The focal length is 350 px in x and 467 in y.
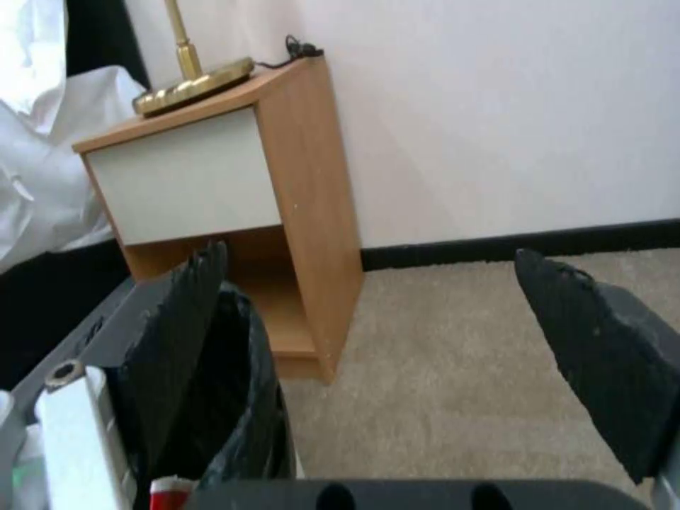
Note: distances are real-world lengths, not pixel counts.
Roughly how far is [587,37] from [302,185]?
1.819ft

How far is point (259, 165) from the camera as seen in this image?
53.7 cm

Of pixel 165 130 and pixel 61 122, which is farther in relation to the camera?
pixel 61 122

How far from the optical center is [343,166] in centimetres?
82.6

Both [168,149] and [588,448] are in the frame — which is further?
[168,149]

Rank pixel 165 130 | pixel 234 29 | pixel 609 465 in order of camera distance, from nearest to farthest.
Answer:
pixel 609 465
pixel 165 130
pixel 234 29

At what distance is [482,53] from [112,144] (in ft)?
2.28

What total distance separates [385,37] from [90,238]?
686mm

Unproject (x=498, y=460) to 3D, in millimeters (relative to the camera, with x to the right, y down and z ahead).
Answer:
(230, 224, 504)

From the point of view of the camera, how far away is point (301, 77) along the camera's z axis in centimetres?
64.1

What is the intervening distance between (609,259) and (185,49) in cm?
92.5

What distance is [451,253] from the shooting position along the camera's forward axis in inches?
33.96

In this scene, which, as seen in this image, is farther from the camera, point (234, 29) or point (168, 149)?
point (234, 29)

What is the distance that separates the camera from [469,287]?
0.80 m

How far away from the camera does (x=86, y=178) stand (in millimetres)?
704

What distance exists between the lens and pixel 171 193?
0.60 metres

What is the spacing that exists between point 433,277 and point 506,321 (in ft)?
0.67

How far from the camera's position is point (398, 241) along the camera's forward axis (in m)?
0.90

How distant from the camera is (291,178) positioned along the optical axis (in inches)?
23.23

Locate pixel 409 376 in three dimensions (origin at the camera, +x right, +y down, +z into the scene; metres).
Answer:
(0.130, 0.171, 0.657)

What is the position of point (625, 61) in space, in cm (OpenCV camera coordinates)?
(51.3, -26.4, 62.3)

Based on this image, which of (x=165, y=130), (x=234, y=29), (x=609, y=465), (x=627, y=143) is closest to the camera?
(x=609, y=465)

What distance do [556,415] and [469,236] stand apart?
15.01 inches
